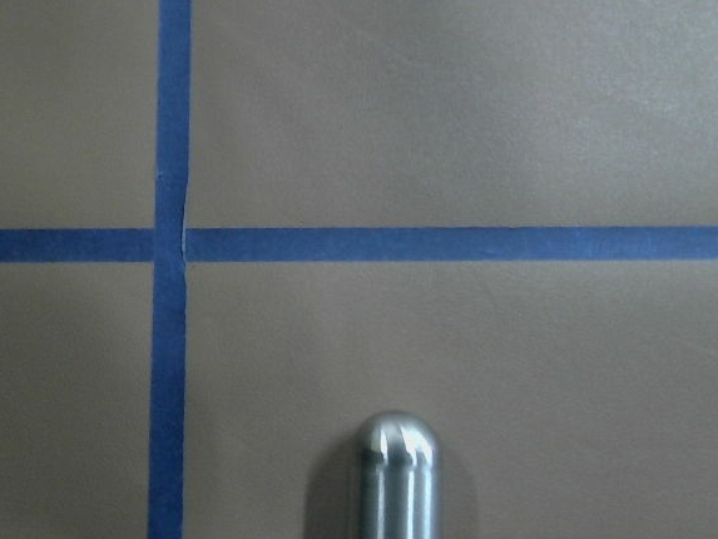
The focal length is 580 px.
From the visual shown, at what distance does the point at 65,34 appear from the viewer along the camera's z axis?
0.173m

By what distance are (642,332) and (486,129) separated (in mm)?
73

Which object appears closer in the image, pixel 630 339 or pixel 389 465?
pixel 389 465

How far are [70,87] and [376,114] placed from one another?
3.56 inches

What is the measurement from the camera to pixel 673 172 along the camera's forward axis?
171 millimetres

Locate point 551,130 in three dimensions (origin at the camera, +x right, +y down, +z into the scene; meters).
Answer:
(0.056, -0.040, 0.172)

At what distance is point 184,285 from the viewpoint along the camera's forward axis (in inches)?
6.52

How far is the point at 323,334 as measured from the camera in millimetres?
165

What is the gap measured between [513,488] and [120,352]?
116mm

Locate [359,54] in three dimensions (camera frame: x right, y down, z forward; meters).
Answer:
(0.000, -0.063, 0.173)

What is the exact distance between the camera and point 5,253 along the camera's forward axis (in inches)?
6.52

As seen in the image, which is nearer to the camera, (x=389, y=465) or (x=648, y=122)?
(x=389, y=465)

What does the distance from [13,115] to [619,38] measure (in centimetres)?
18.0

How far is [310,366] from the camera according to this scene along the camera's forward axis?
0.537ft

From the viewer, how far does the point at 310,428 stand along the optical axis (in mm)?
162

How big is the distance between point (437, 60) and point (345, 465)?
120 mm

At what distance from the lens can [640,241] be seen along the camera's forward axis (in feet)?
0.555

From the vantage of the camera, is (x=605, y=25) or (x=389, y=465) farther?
(x=605, y=25)

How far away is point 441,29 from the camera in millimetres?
175

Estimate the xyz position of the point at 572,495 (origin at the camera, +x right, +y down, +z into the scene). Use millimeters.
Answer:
(59, 63, 161)
